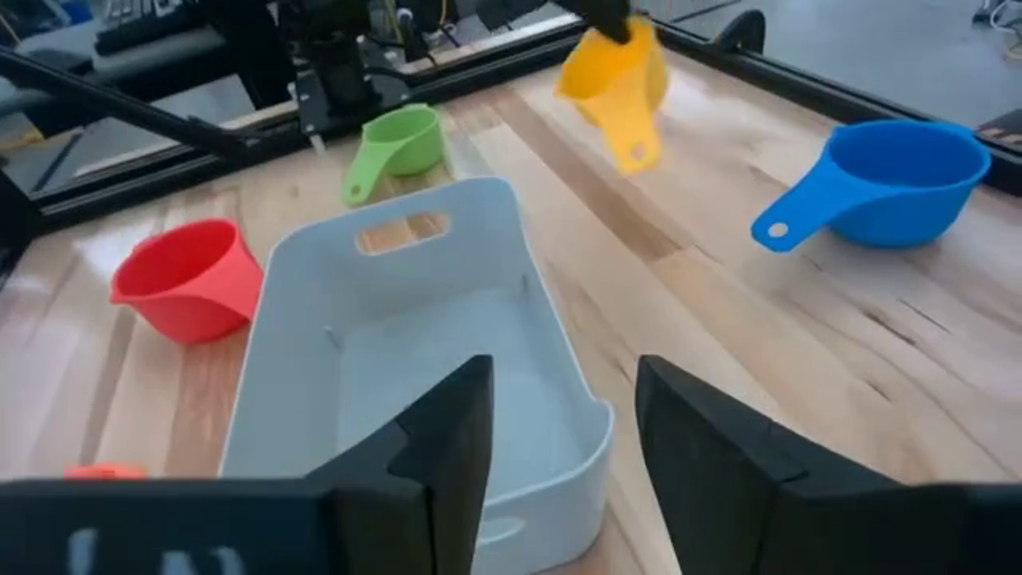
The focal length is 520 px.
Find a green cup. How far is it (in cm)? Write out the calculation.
Location: (392, 130)
Edges: (348, 170), (438, 125)
Size in the image = sqrt((438 - 348)**2 + (170 - 125)**2) = 101 px
True size ~ 9.3 cm
Distance from the camera = focal length * true size / size in the image = 520 * 9.3 / 101 = 47.9 cm
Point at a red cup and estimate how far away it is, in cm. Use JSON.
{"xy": [197, 294], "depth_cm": 32.8}
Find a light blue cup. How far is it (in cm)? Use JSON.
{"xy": [874, 154], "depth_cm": 33.4}
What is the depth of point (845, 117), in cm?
42.9
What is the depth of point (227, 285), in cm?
34.0
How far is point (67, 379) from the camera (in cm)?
36.2
